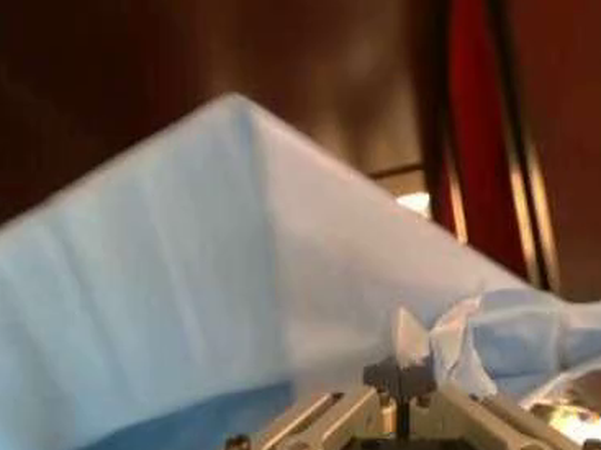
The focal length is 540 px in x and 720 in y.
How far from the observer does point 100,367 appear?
10.95 inches

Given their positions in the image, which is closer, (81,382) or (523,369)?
(523,369)

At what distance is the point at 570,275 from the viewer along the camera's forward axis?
0.277 meters

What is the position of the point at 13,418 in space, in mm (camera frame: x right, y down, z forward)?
(-143, 73, 292)

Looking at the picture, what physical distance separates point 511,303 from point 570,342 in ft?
0.110

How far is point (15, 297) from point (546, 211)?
0.275m

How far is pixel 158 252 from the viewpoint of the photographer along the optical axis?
10.23 inches

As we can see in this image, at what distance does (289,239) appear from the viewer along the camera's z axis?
0.246 m

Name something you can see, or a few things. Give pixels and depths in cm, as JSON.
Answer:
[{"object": "bag", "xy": [167, 279], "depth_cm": 26.3}]

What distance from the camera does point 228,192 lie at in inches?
9.81

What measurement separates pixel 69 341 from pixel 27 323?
20 millimetres

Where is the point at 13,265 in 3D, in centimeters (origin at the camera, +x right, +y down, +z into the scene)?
(-13.3, 1.4, 27.0)

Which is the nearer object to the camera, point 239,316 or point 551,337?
point 551,337

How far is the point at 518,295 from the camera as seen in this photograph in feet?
0.741

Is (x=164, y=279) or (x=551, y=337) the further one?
(x=164, y=279)

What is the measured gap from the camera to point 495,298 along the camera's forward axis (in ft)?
0.742

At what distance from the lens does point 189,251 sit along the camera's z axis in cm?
25.9

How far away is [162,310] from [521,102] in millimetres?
218
